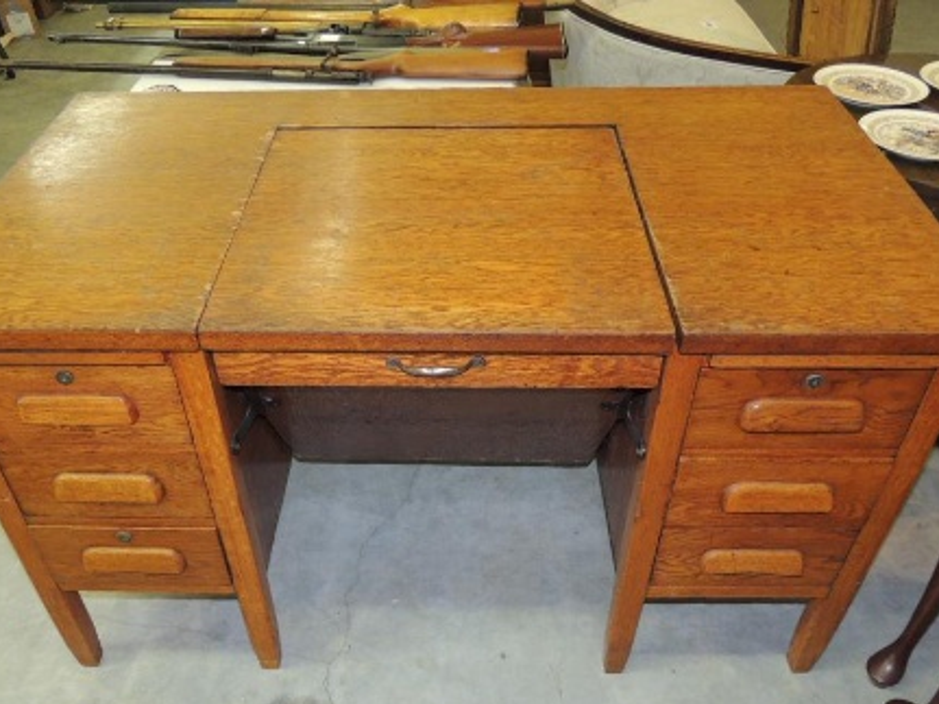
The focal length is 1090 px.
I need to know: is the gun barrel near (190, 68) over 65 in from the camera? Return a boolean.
True
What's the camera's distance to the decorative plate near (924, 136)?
The decorative plate near (924, 136) sits about 193.6 cm away.
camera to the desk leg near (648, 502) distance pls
I'd estimate 159.3 cm.
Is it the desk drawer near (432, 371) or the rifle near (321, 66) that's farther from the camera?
It's the rifle.
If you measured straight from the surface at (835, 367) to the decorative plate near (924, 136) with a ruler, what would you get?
I get 76.3 cm.
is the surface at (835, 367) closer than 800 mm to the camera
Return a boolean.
False
